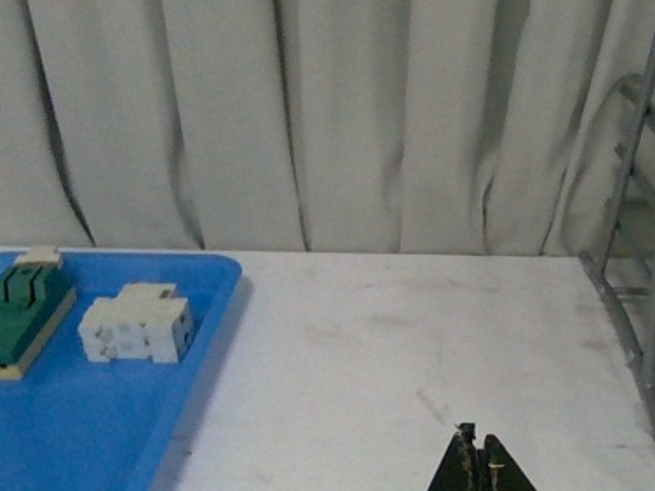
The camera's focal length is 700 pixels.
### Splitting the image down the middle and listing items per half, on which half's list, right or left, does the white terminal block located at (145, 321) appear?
Left.

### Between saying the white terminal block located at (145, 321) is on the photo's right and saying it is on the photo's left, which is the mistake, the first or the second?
The first.

